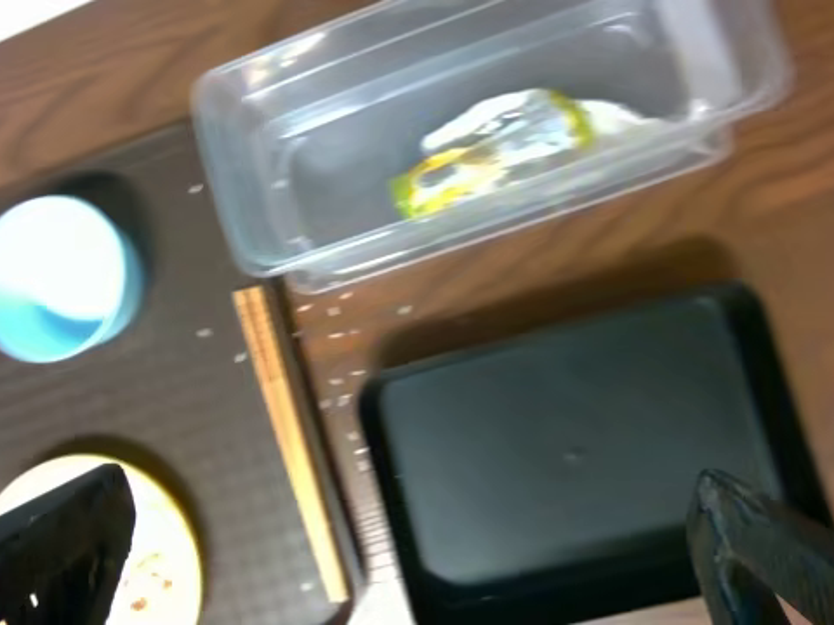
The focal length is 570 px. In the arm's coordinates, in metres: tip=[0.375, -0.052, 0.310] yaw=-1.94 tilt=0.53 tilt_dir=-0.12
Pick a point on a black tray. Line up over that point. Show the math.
Black tray: pixel (544, 434)
Where the gripper would land: (466, 397)
Error right in the image ~ 0.054 m
Error up in the image ~ -0.026 m
Image right, in the arm's axes = (cos(yaw), sin(yaw)) = (cos(-1.94), sin(-1.94)) = (-0.361, -0.933)
Image up, in the arm's axes = (-sin(yaw), cos(yaw)) = (0.933, -0.361)
Move = error right * image right + error up * image up = 0.054 * (-0.361, -0.933) + (-0.026) * (0.933, -0.361) = (-0.044, -0.041) m
Goal = tip + move = (0.375, -0.052) + (-0.044, -0.041) = (0.331, -0.093) m
Distance to move = sqrt((-0.044)**2 + (-0.041)**2) = 0.060 m
Already lined up (within 0.02 m)? 0.060 >= 0.02, so no
